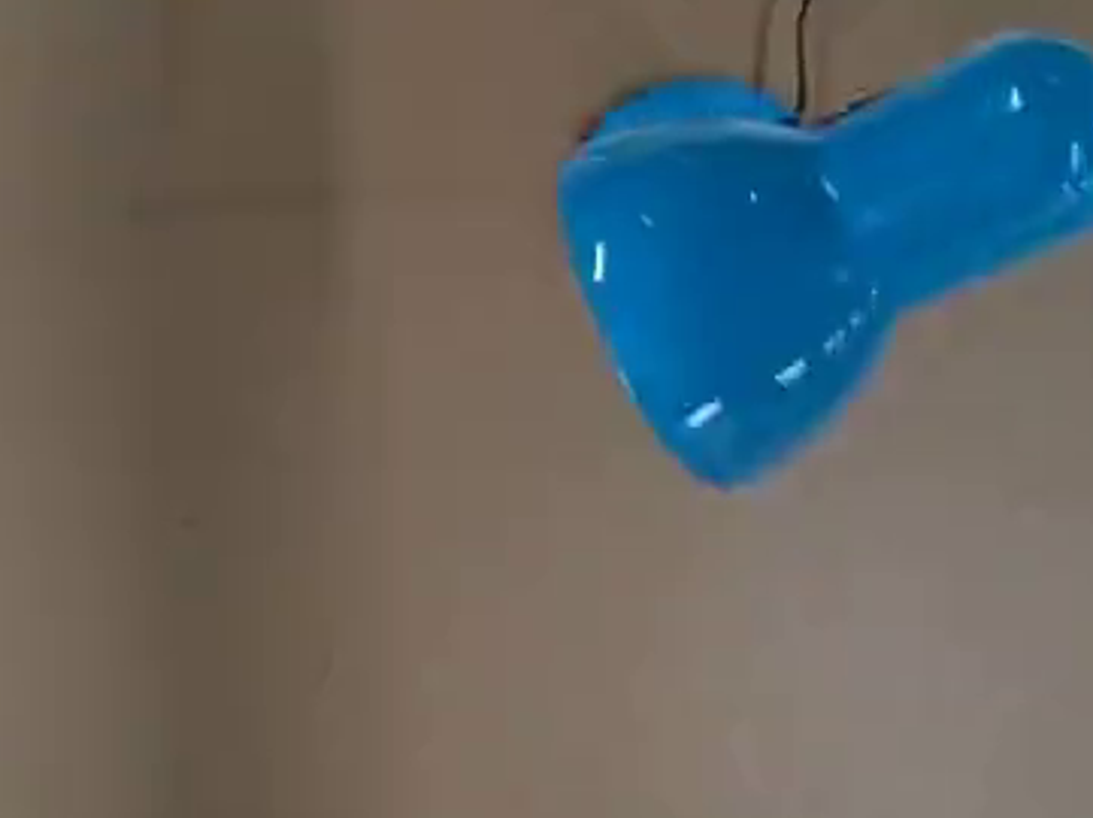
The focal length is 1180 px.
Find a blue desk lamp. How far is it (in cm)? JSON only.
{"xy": [752, 246], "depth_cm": 29.8}
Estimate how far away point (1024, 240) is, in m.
0.286
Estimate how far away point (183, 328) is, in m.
0.601
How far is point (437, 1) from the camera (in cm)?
60.6
